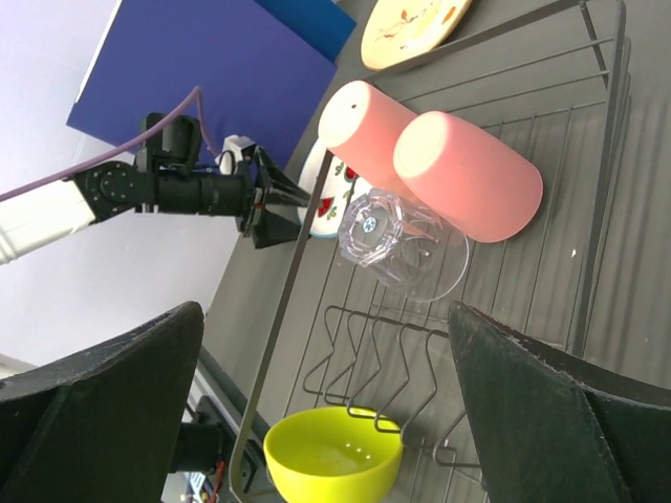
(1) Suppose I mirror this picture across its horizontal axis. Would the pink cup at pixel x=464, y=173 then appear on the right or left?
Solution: right
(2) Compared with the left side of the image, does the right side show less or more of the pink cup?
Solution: more
